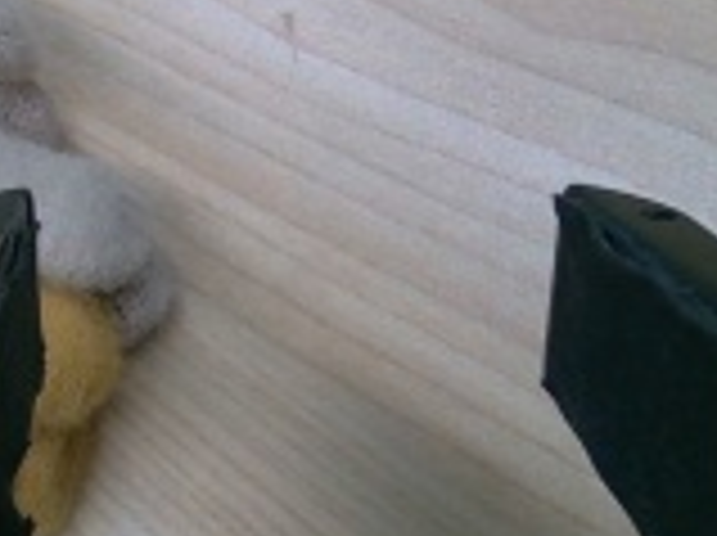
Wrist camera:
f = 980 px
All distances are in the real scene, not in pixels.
spatial distance the point at (390, 506) to the point at (124, 475)	3.9 centimeters
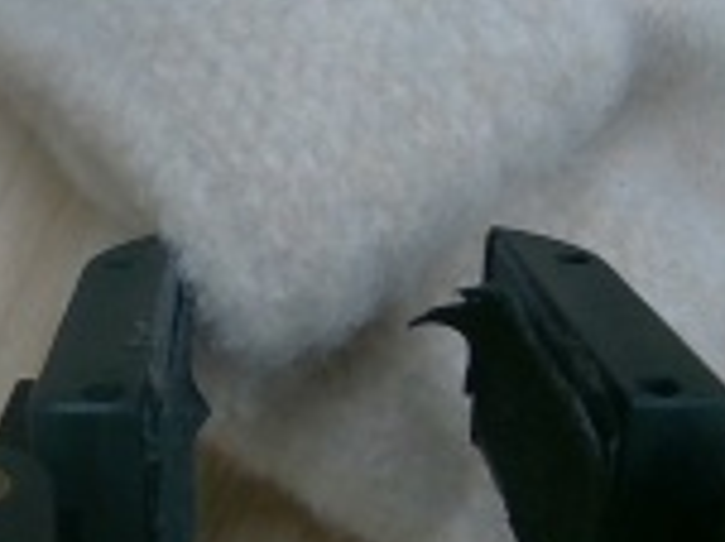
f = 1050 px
spatial distance the point at (674, 429) to the cuff @ (333, 31)	5.2 centimeters
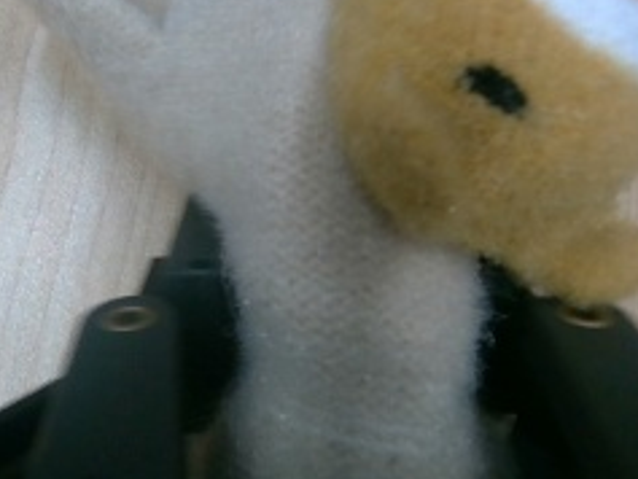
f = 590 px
spatial distance the point at (450, 340) to the toy @ (348, 254)	1.7 centimeters
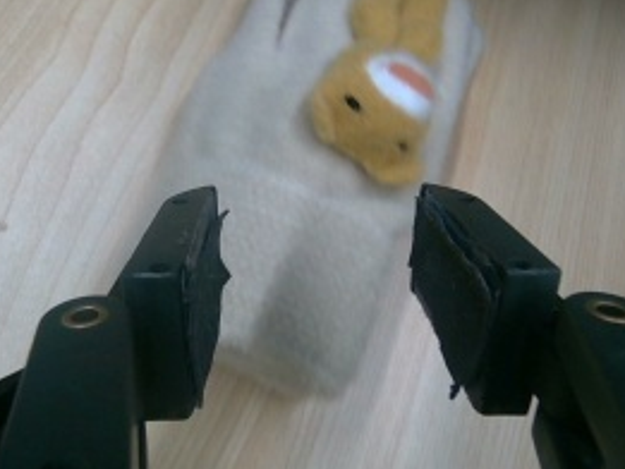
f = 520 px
spatial distance the point at (32, 84) to the cuff @ (305, 300)	13.6 centimeters
